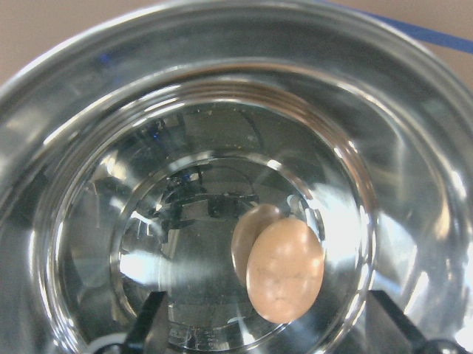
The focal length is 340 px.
### Is the egg seen at (x=284, y=267) small enough across to fit a 1 inch opening? True or false?
false

